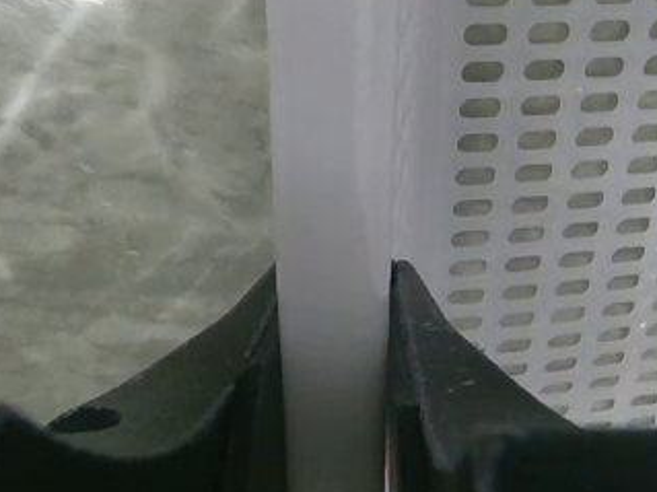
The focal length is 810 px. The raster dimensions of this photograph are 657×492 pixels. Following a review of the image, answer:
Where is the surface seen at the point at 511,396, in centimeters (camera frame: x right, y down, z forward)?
(1.9, 1.6, 8.5)

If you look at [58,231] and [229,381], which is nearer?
[229,381]

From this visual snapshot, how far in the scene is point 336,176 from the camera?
0.332 feet

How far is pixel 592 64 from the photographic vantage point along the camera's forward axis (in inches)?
8.05

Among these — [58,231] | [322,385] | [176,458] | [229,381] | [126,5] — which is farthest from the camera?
[58,231]

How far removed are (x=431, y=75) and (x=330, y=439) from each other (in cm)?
11.0

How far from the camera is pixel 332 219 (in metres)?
0.104

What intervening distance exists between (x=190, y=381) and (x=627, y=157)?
0.549 feet

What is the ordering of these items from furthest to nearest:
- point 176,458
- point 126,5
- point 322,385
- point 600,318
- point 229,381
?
point 600,318 > point 126,5 > point 322,385 > point 229,381 > point 176,458

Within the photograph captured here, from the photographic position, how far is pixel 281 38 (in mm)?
91

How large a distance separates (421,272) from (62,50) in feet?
0.363

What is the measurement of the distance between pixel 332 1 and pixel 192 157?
12.4cm

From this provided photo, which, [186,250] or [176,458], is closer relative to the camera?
[176,458]

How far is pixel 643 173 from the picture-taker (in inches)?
8.77

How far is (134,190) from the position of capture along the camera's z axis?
0.213 m

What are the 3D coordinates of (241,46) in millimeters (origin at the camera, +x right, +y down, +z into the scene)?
(-21, -49, 195)

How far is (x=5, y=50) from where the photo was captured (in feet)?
0.628

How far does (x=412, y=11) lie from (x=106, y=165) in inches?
3.43

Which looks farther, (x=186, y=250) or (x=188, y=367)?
(x=186, y=250)

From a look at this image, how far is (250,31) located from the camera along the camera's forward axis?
0.193 metres

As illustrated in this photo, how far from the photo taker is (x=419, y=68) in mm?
197

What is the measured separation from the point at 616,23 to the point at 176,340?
0.151 meters

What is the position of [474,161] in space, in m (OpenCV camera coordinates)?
(0.039, -0.023, 0.214)
